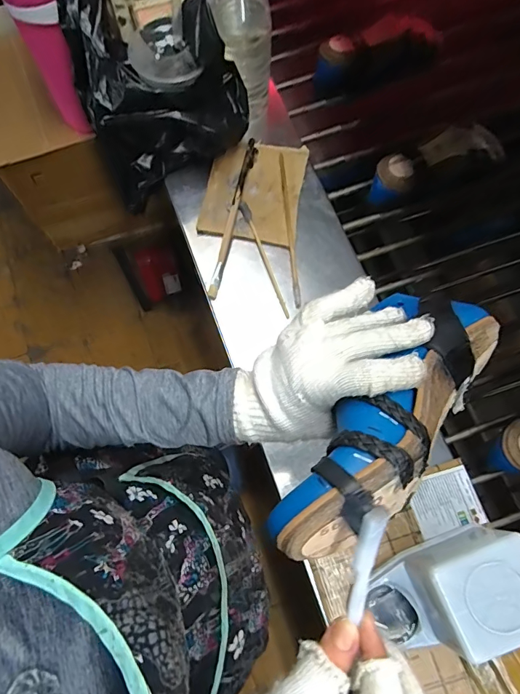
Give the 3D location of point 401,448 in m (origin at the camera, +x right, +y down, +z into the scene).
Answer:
(0.080, 0.060, 0.238)

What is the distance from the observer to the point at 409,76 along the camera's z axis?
33.30 inches

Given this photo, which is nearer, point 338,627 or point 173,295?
point 338,627

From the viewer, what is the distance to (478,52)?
2.989 feet

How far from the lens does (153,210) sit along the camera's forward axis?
3.549 ft

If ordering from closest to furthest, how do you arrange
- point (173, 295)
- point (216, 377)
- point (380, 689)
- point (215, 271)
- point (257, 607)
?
point (380, 689) < point (216, 377) < point (257, 607) < point (215, 271) < point (173, 295)

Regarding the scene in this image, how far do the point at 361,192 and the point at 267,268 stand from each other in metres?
0.23

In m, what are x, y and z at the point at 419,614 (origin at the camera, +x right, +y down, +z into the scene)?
(0.182, 0.307, 0.453)

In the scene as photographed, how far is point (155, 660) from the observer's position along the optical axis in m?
0.16

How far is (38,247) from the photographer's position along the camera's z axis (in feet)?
5.61

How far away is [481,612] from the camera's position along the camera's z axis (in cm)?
39.8

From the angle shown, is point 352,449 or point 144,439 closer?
point 352,449

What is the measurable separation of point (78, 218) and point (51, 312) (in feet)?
2.07

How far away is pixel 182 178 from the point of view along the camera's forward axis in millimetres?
733

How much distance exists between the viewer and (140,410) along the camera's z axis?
0.34m

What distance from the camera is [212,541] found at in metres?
0.36

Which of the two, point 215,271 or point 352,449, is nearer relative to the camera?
point 352,449

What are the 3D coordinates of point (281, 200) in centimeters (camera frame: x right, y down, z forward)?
(3.3, -22.8, 70.3)

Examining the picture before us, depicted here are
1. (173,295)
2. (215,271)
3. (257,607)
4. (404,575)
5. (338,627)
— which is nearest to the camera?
(338,627)

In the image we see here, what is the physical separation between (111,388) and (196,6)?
543 mm

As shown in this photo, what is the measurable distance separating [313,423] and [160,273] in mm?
1150

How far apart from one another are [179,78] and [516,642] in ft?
2.54

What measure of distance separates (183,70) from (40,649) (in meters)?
0.67
